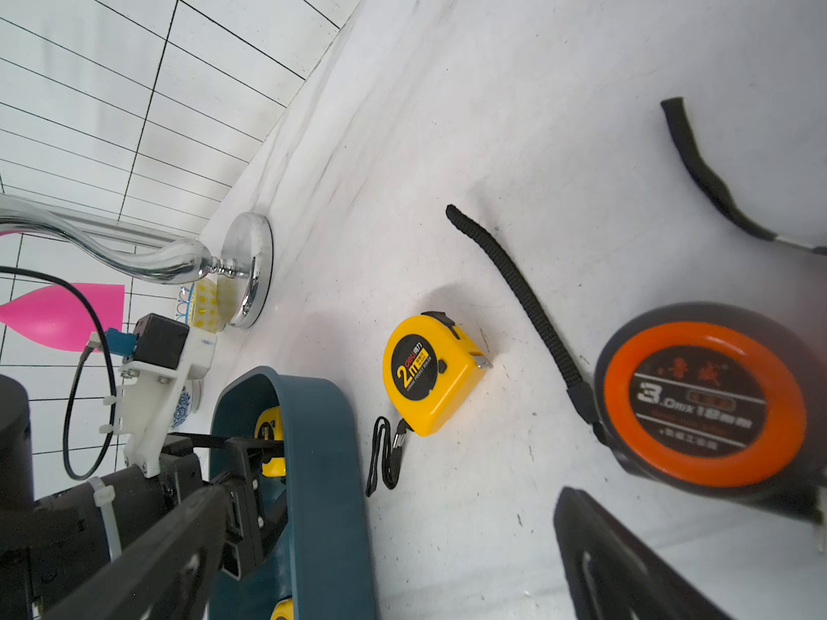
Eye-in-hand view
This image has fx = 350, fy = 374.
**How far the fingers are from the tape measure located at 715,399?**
9.7 centimetres

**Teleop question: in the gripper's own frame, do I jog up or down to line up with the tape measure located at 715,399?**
up

